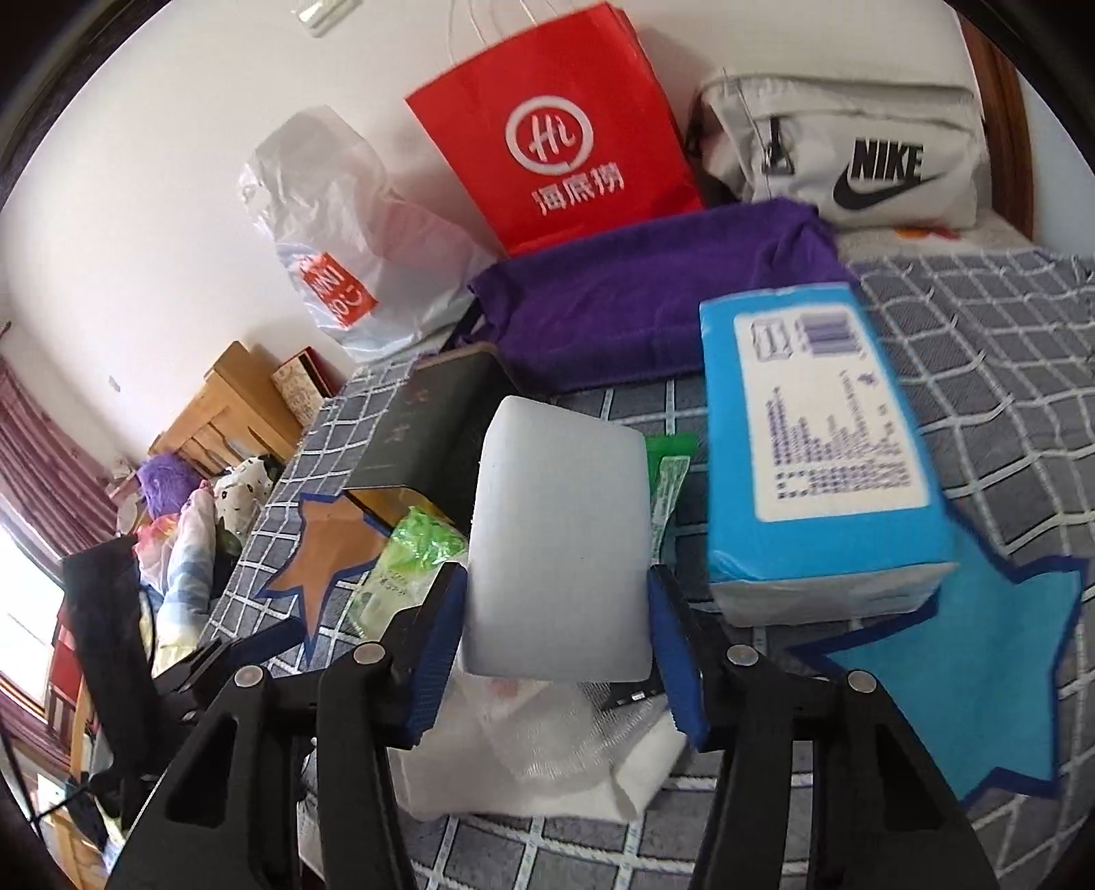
[request] If the arm must stay on the far side of the blue tissue pack from the white sponge block seen at x=560, y=524, which side of the blue tissue pack should it be on, right or left?
[reply] right
[request] If the camera image were flipped horizontally, on which side of the blue tissue pack would the white sponge block seen at x=560, y=524 appear, left or right?
[reply] right
